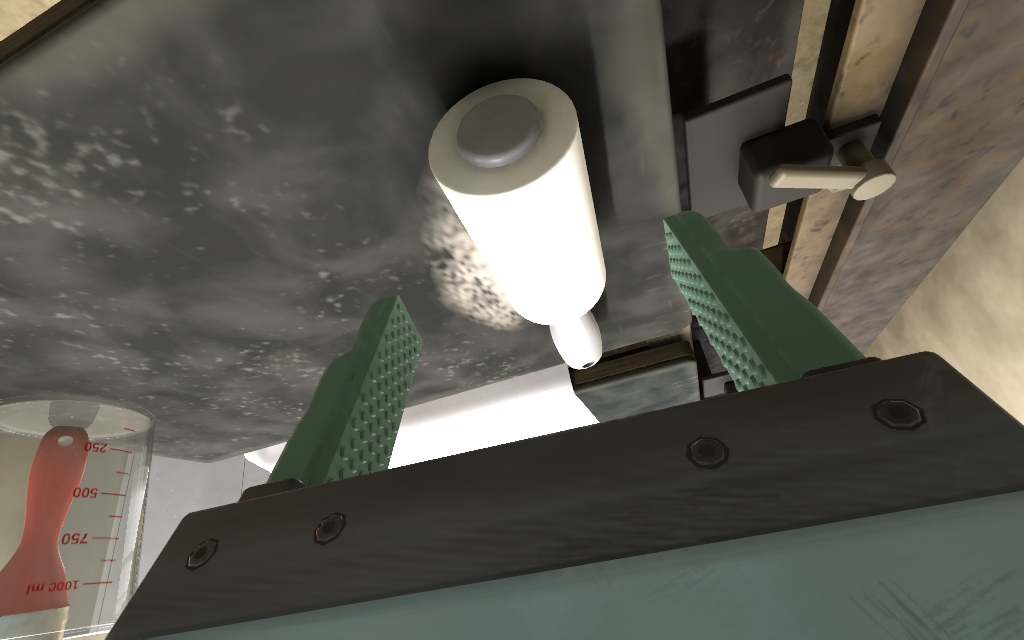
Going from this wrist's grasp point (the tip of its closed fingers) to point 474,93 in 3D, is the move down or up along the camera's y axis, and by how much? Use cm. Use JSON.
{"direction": "up", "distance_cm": 7.0}

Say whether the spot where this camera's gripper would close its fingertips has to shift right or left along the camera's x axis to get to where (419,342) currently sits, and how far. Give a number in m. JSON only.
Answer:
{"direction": "left", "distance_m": 0.038}

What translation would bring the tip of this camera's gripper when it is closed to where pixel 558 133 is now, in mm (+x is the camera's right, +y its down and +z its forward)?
(8, -48, 1)

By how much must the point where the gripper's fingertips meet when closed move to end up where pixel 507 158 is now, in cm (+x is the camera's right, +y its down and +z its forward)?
(-0.8, -4.0, -0.1)

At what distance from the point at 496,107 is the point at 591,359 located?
0.665 ft

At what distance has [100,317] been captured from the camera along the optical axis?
0.854 ft

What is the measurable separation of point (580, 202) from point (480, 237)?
0.038 meters

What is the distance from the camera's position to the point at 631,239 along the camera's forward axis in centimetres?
27.1

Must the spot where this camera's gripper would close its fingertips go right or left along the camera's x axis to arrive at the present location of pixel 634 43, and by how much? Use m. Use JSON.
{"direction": "right", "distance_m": 0.036}

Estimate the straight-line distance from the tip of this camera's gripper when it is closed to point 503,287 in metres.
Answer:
0.068

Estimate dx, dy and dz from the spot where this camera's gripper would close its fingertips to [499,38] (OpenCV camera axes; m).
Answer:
(-0.011, -0.081, 0.006)

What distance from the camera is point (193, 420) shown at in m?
0.411

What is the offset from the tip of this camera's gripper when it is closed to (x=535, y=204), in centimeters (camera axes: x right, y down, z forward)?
(0.1, -2.6, 0.4)

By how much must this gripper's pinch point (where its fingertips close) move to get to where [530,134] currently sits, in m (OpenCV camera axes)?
(-0.001, -0.047, -0.001)

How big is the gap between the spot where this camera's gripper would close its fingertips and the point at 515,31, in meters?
0.083

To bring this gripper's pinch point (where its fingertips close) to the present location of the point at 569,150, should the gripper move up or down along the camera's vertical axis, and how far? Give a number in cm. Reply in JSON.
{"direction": "up", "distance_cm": 4.2}

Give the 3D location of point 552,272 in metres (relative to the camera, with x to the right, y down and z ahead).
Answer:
(0.016, -0.019, 0.193)

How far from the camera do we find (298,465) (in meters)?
0.098

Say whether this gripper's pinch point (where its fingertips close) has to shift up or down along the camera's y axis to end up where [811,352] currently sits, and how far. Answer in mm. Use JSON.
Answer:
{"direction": "down", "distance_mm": 17}
